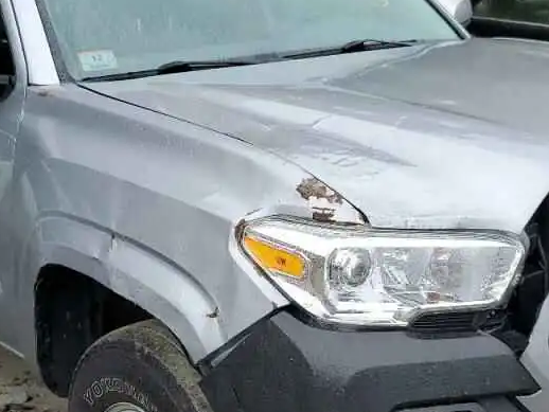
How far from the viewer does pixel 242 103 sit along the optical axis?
3.16m

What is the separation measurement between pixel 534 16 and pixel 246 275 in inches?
251

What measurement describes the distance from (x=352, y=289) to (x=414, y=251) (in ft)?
0.51

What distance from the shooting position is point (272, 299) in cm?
252

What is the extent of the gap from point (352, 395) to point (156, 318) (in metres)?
0.64

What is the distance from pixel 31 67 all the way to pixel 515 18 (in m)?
5.79

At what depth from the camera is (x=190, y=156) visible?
284 centimetres

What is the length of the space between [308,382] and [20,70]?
1.54 metres

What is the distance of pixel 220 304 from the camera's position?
2620 mm

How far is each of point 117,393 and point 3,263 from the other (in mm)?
786

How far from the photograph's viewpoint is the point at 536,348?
2.48 metres

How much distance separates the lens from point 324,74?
11.6 ft

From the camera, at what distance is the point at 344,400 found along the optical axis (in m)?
2.42

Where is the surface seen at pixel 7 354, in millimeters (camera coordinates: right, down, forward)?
(-1191, 664, 5218)

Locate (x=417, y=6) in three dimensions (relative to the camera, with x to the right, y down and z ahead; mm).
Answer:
(531, -740, 4403)

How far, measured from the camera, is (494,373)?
2.46 m

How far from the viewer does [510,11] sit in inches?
341

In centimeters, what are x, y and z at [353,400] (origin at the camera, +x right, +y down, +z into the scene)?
(16, 40, 242)
